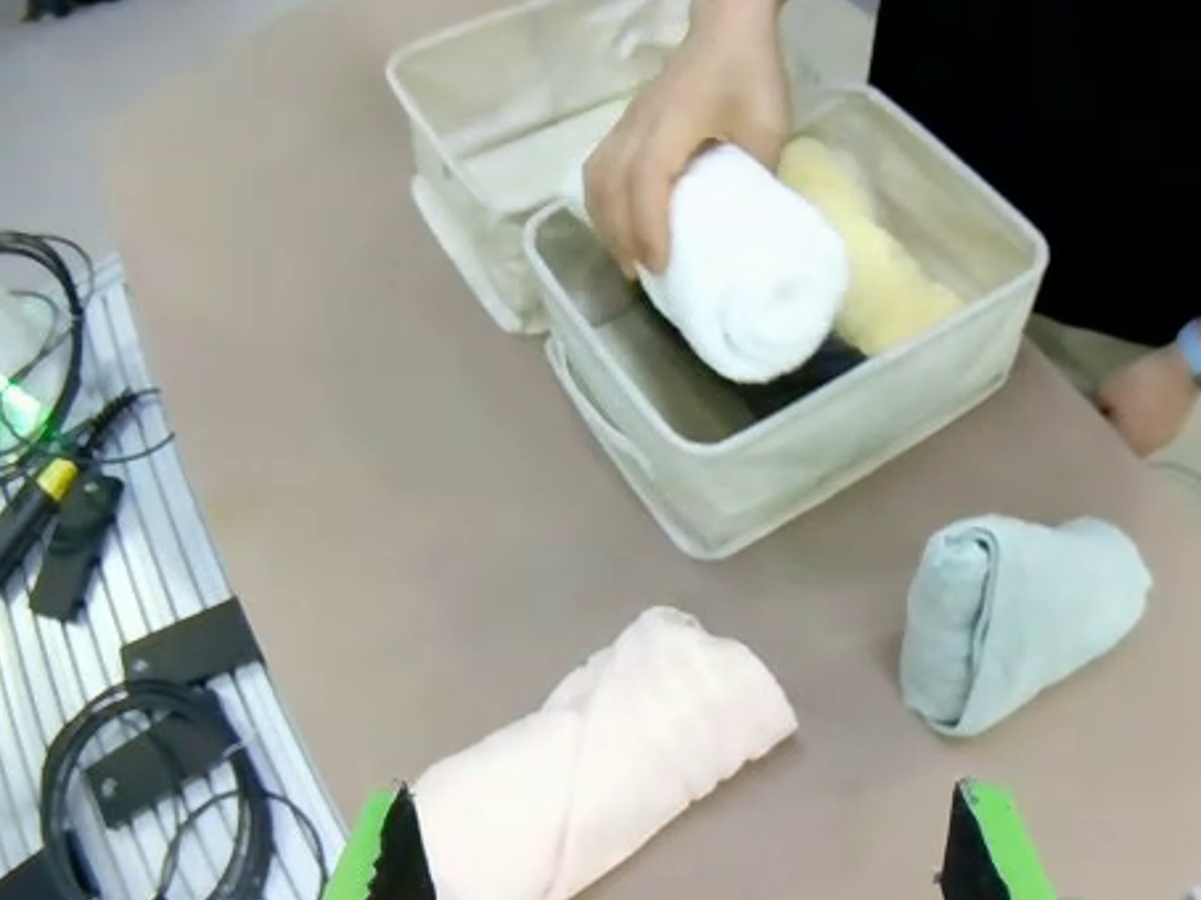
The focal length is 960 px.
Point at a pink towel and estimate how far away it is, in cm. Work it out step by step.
Location: (527, 813)
Edge pixels: (544, 708), (642, 843)
Size in pixels = √((642 - 544)² + (843 - 708)²) = 167 px
Physical size ≈ 9.2 cm
Distance from the camera = focal length × physical size / size in pixels = 960 × 9.2 / 167 = 52.9 cm
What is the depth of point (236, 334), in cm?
72.1
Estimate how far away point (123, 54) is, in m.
2.328
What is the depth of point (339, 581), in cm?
62.9
